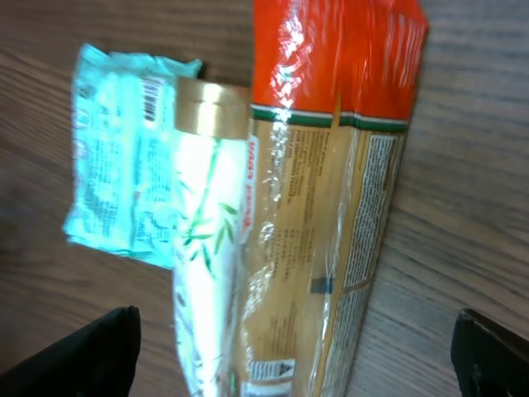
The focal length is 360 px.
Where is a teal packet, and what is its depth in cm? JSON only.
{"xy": [122, 221], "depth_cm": 22.4}
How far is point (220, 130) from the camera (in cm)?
17.3
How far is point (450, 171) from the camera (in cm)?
18.0
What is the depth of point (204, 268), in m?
0.188
